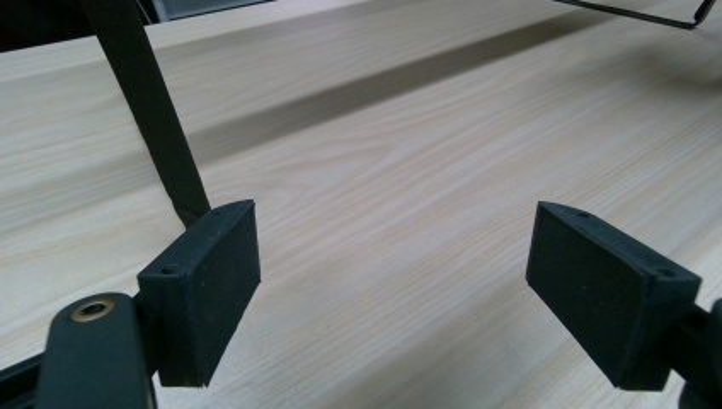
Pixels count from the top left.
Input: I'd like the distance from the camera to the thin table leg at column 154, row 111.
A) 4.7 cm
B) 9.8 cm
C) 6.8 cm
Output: B
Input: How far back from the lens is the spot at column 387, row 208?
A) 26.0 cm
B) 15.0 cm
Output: B
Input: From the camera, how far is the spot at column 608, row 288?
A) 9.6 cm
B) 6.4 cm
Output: B
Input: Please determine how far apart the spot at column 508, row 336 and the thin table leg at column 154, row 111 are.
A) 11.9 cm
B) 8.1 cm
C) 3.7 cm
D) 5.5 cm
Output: A
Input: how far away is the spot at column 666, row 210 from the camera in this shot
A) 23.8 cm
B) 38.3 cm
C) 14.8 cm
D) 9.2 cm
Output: C
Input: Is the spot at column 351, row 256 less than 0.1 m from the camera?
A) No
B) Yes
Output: A
